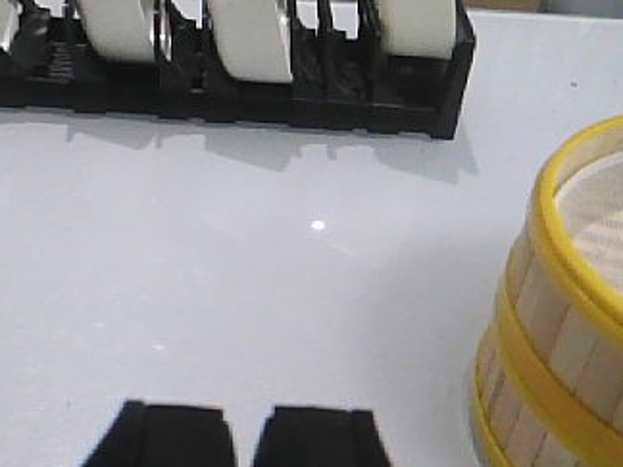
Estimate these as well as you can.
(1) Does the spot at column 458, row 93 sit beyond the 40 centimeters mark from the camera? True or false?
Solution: true
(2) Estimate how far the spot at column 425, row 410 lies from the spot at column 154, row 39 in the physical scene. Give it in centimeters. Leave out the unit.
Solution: 34.1
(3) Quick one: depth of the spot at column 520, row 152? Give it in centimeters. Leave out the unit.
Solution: 69.5
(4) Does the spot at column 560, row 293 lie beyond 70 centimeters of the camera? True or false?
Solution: false
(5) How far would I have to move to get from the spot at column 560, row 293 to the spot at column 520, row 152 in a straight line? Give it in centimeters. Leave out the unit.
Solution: 32.2
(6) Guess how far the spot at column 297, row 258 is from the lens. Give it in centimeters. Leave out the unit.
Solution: 57.0
